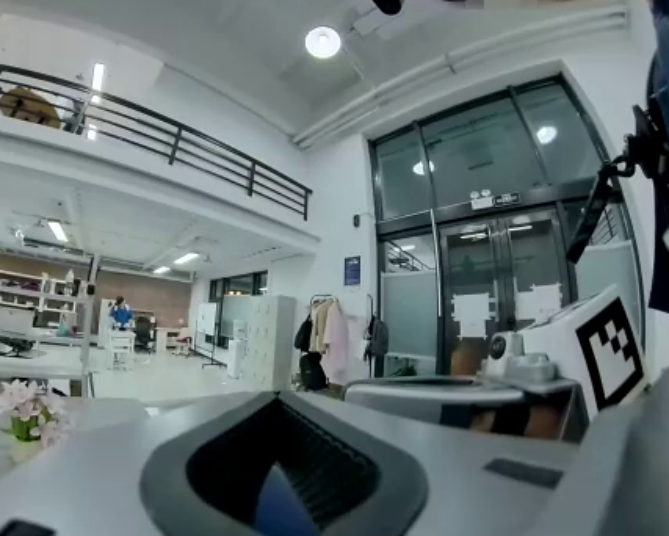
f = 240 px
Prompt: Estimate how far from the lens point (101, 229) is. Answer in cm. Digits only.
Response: 285.8

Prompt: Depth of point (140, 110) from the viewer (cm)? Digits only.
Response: 204.5

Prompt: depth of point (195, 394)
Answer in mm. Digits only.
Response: 3067

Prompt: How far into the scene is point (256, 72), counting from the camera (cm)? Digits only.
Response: 344.1

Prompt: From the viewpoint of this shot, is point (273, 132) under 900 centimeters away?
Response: yes

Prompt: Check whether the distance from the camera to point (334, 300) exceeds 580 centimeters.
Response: no

